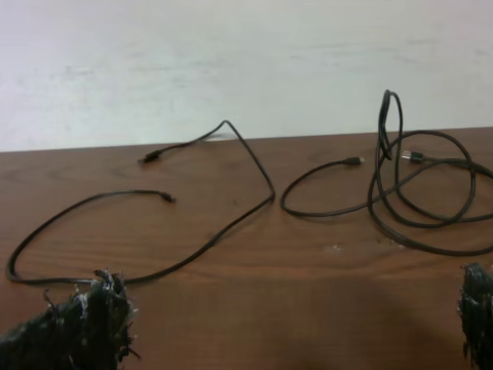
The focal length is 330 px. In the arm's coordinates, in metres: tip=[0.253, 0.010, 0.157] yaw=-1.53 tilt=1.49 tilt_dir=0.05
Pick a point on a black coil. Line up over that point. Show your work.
Black coil: at (445, 252)
Spot straight below the gripper: below the picture
Error right in the picture: about 0.141 m
Error up in the picture: about 0.190 m
Picture right, in the arm's axes = (cos(yaw), sin(yaw)) = (cos(-1.53), sin(-1.53)) = (0.041, -0.999)
Picture up, in the arm's axes = (-sin(yaw), cos(yaw)) = (0.999, 0.041)
Move = error right * picture right + error up * picture up = 0.141 * (0.041, -0.999) + 0.190 * (0.999, 0.041) = (0.196, -0.133) m
New position = tip + move = (0.253, 0.010) + (0.196, -0.133) = (0.449, -0.123) m
Distance to move = sqrt(0.196^2 + (-0.133)^2) = 0.237 m
Already lined up (within 0.02 m)? 0.237 >= 0.02, so no
